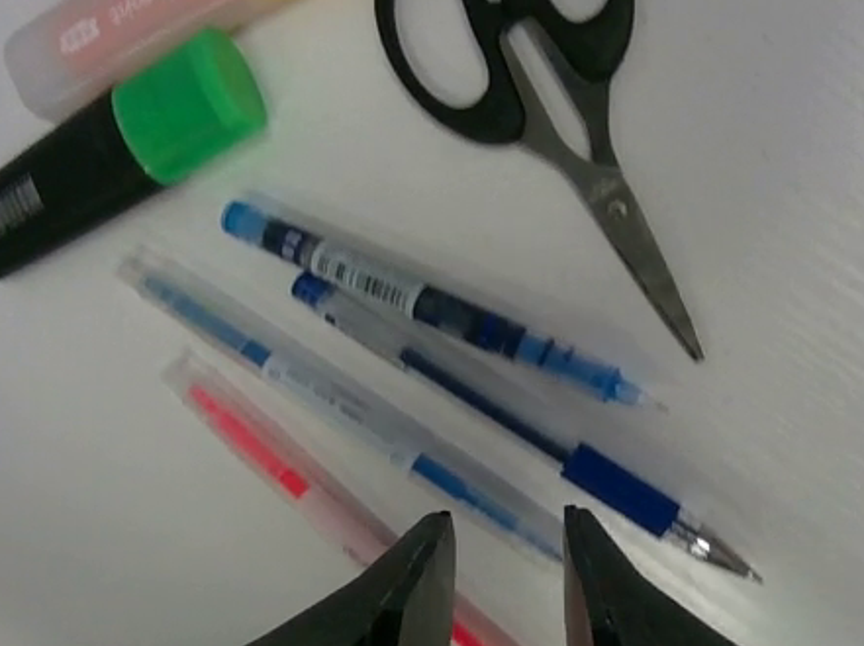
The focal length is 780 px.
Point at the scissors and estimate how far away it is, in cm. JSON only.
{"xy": [584, 53], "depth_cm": 16.8}
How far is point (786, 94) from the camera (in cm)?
16.1
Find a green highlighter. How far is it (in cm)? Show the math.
Pixel: (145, 136)
Edges: (75, 114), (133, 205)
Size in the image = √((133 - 75)² + (205 - 114)²) = 108 px
Actual size ≈ 2.6 cm
Distance from the camera = focal length · actual size / size in the image = 780 · 2.6 / 108 = 18.8 cm
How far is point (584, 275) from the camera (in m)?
0.182
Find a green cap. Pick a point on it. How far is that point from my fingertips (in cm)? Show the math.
Where the fingertips would meet: at (507, 526), depth ≈ 14.9 cm
Green cap: at (192, 102), depth ≈ 18.3 cm
Ahead = object depth - fingertip depth = 18.3 - 14.9 = 3.4 cm
Right of the fingertips ≈ -7.6 cm
Down from the fingertips ≈ -9.7 cm
Straight-line distance = √(ahead² + right² + down²) = √(3.4² + (-7.6)² + (-9.7)²) = 12.8 cm
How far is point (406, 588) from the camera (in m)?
0.103
